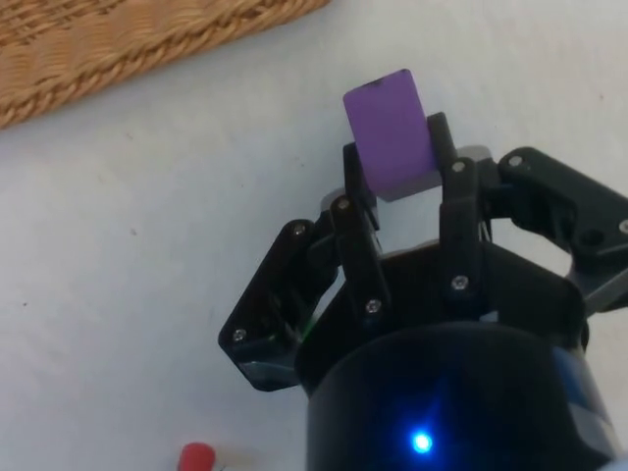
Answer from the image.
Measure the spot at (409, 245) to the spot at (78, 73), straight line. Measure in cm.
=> 22.1 cm
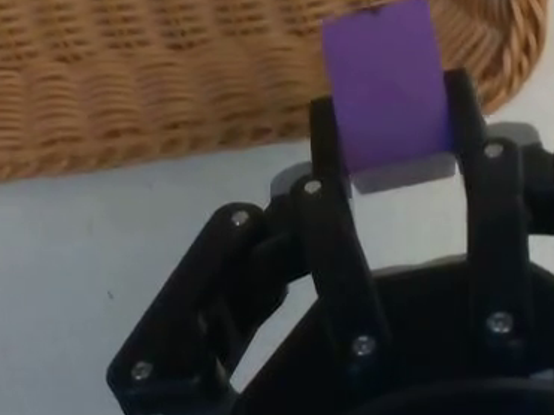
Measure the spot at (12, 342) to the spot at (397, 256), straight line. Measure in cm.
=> 20.9 cm
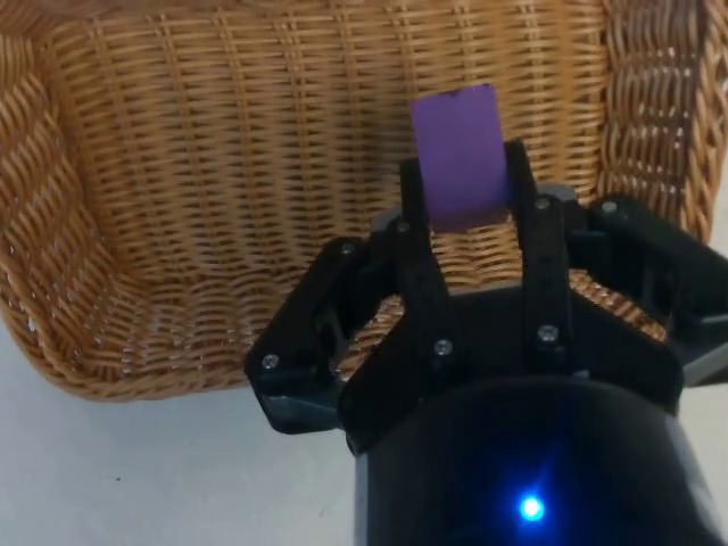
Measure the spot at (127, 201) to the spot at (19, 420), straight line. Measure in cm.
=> 17.5 cm
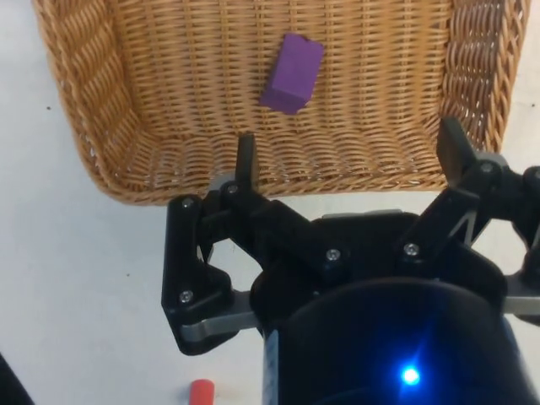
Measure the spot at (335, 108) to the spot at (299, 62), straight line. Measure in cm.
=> 5.3 cm
